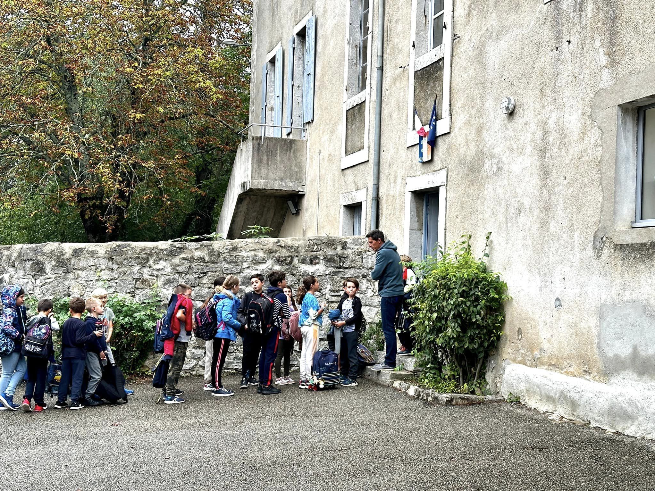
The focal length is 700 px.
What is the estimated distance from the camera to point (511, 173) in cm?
757

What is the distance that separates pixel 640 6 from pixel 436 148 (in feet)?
11.6

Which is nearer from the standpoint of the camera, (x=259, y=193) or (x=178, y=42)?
(x=259, y=193)

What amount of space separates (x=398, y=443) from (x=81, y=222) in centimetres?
1687

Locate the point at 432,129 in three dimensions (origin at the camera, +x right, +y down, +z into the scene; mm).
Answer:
(1369, -1513, 9132)

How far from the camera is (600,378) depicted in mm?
6206

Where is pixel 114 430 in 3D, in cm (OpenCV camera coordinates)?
(-202, 176, 663)

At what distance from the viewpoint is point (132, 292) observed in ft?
31.7

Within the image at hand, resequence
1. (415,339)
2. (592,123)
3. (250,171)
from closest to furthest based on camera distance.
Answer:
(592,123), (415,339), (250,171)

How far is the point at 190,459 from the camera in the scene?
217 inches

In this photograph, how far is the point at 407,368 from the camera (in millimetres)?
8867

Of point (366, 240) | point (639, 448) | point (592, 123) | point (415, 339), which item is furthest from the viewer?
point (366, 240)

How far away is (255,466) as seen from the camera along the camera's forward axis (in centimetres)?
526

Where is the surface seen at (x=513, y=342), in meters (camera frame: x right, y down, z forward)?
(1.98, 1.04, 7.44)

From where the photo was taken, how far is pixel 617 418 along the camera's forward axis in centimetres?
589

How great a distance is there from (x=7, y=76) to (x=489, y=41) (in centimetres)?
1352

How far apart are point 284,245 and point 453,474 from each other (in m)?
5.53

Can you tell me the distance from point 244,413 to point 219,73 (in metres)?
14.3

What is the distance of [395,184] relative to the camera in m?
10.3

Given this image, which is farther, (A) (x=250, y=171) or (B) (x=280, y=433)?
(A) (x=250, y=171)

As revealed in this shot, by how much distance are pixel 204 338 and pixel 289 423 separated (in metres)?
1.95

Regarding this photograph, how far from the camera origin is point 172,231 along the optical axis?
2192 centimetres

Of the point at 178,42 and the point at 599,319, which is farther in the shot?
the point at 178,42
